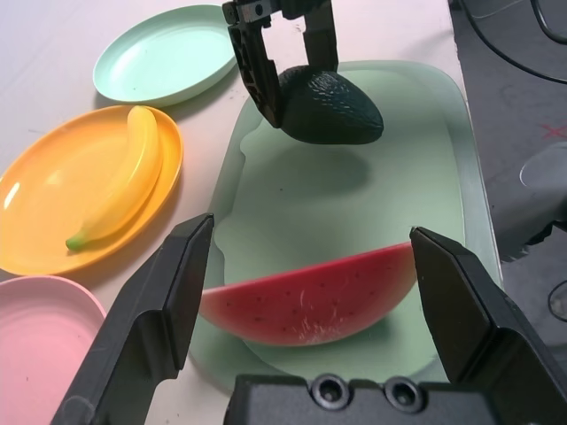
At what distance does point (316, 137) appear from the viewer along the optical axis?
26.5 centimetres

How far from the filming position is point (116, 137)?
365 mm

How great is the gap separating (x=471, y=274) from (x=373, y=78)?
0.30m

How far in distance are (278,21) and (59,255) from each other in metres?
0.36

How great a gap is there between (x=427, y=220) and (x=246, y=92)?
0.23m

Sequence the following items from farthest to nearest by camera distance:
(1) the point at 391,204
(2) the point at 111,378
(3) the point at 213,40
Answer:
(3) the point at 213,40, (1) the point at 391,204, (2) the point at 111,378

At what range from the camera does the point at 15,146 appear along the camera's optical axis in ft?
1.33

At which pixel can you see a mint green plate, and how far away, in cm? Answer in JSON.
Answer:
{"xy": [164, 65], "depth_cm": 42.6}

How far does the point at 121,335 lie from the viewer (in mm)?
71

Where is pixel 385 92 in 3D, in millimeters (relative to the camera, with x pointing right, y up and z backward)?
(97, 115, -328)

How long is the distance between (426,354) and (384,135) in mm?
180

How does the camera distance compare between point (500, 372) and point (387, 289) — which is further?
point (387, 289)

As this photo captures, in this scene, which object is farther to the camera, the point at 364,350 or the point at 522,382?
the point at 364,350

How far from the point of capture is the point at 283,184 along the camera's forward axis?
29.7 centimetres

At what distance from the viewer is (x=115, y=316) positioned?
2.97 inches

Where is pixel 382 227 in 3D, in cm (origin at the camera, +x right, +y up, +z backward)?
(7.2, -0.9, -25.4)

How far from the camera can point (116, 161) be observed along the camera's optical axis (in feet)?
1.13

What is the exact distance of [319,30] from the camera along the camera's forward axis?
26.6 cm
